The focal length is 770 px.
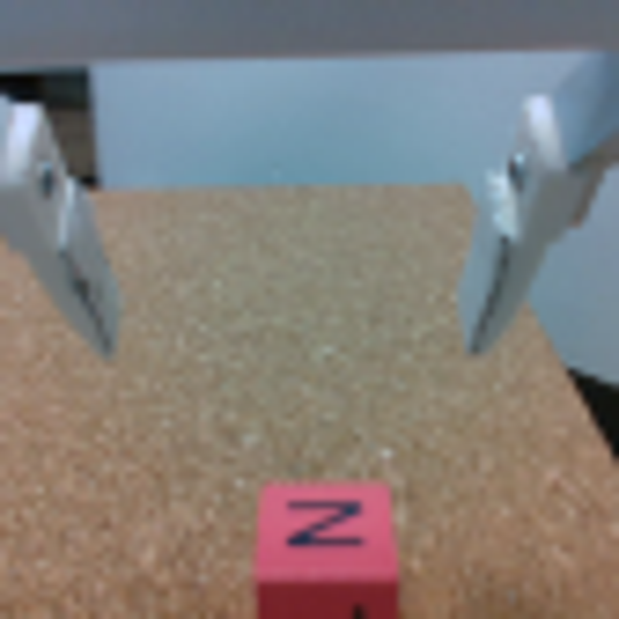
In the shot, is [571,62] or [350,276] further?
[571,62]

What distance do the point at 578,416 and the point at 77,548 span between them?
18.4 cm

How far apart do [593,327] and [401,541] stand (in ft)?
1.656

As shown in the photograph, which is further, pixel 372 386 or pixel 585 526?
pixel 372 386

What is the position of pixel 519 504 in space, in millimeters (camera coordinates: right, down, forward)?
(66, 64, 255)

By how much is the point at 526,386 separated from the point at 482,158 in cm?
34.3

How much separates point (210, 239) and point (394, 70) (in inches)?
10.41

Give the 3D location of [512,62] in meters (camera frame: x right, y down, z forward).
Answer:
(0.144, -0.184, 0.578)

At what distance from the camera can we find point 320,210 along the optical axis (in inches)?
18.68

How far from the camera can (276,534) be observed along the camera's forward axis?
0.642 ft

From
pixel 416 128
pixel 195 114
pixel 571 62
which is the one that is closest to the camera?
pixel 571 62

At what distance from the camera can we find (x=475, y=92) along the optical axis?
1.957 feet

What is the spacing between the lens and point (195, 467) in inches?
10.75

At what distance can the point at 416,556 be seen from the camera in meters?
0.237

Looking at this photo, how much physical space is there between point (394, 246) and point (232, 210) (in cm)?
10.9

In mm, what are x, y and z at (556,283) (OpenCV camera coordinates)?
(213, -24, 694)

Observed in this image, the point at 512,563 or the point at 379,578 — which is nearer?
the point at 379,578

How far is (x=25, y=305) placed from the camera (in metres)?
0.374

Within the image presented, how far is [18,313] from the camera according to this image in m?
0.368

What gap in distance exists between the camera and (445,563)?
234 millimetres

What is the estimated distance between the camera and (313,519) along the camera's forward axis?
0.655 feet

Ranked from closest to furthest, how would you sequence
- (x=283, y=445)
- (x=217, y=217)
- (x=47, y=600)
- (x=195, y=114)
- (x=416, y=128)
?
(x=47, y=600), (x=283, y=445), (x=217, y=217), (x=416, y=128), (x=195, y=114)

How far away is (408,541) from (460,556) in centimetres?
1.6
